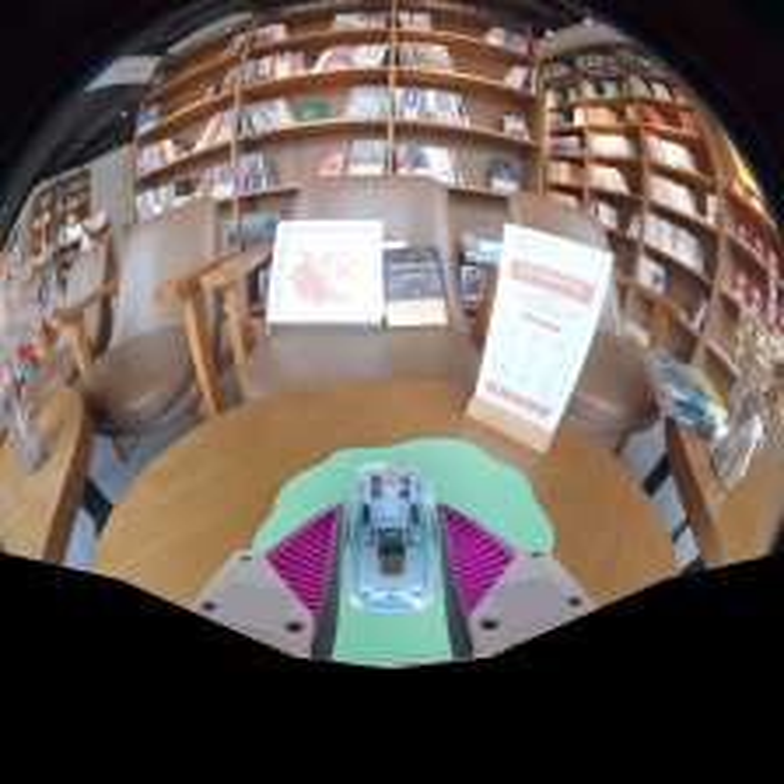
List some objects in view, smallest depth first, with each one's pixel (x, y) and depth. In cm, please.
1. white menu sign: [551, 288], 23.9 cm
2. green mat: [467, 481], 28.0 cm
3. brown leather chair: [610, 397], 55.5 cm
4. brown leather chair: [155, 369], 59.1 cm
5. white framed picture: [323, 271], 74.1 cm
6. dark blue book: [414, 295], 75.9 cm
7. brown leather chair: [418, 211], 76.6 cm
8. dark blue book: [502, 173], 140.9 cm

